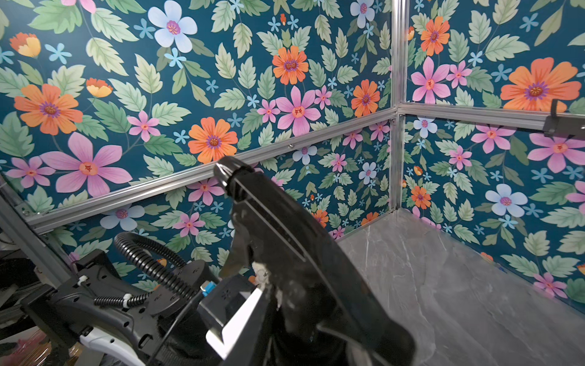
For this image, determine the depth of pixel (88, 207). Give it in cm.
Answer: 48 cm
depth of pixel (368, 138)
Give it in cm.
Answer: 75 cm
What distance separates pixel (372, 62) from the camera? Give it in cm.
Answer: 65 cm
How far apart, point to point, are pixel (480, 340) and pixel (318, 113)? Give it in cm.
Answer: 65 cm
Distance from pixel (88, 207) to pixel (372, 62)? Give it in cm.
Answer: 83 cm
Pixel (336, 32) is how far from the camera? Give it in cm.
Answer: 57 cm
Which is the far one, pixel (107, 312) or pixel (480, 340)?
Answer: pixel (480, 340)
